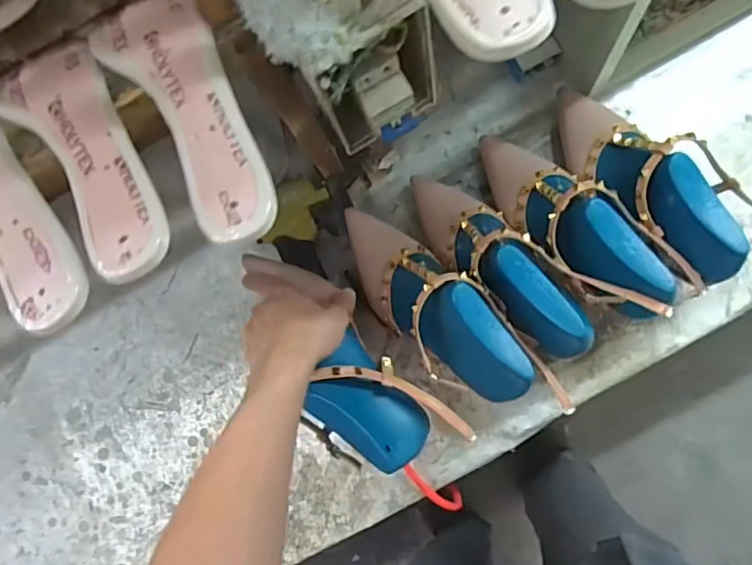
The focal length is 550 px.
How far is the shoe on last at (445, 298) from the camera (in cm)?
54.5
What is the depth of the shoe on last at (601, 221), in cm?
55.3
